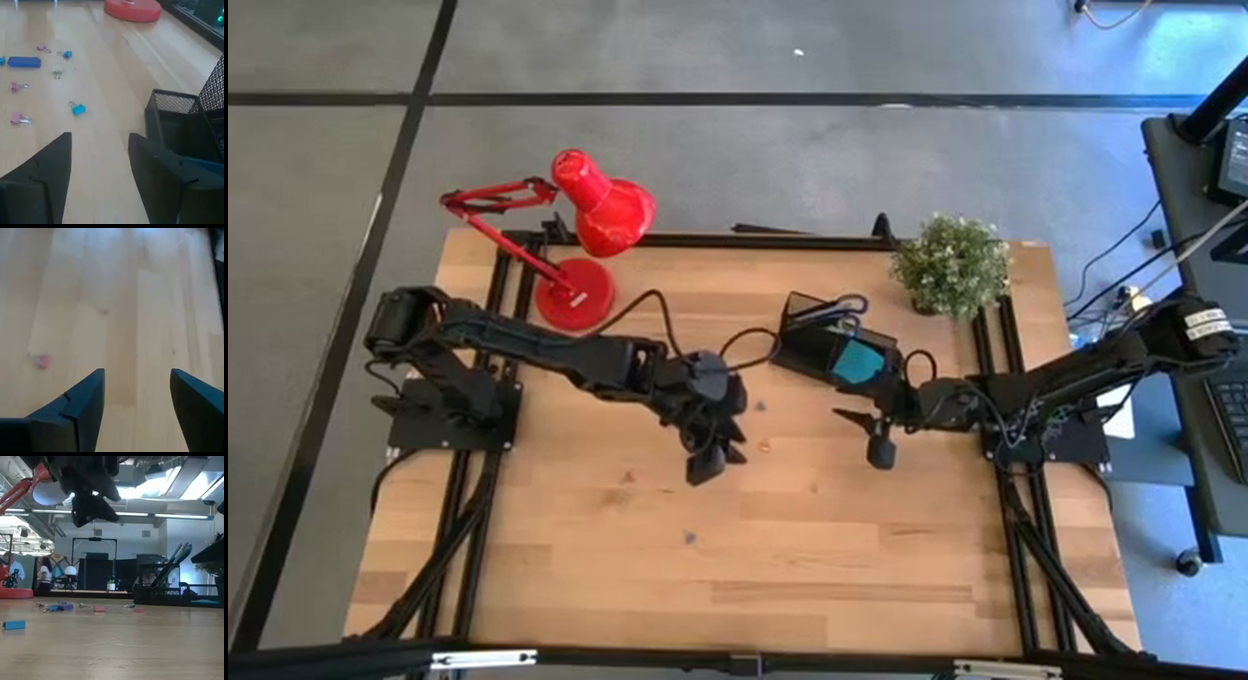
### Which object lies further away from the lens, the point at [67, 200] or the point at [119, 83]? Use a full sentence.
Between the point at [67, 200] and the point at [119, 83], the more distant from the lens is the point at [119, 83].

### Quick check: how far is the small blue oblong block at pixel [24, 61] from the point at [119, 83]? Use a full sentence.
Between the small blue oblong block at pixel [24, 61] and the point at [119, 83], the distance is 15.2 cm.

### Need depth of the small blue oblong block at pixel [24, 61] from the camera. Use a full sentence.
The distance from the camera to the small blue oblong block at pixel [24, 61] is 30.0 cm.

